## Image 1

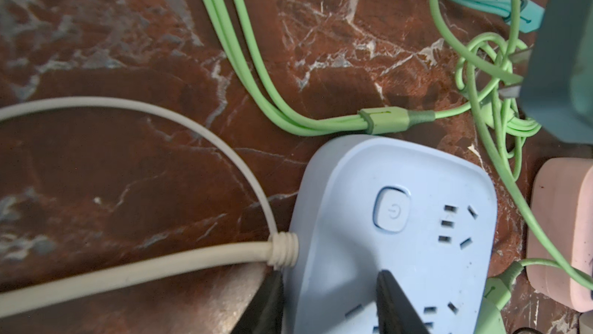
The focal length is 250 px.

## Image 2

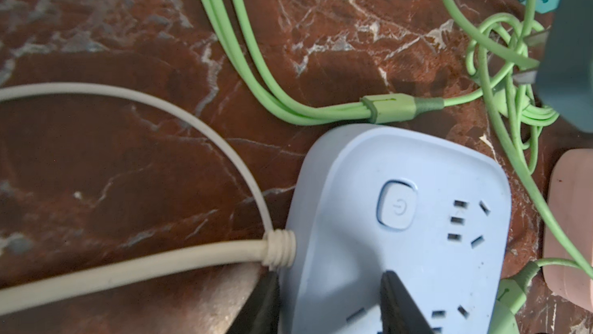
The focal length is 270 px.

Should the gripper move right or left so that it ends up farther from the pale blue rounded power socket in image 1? Left
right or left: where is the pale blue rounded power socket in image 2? Right
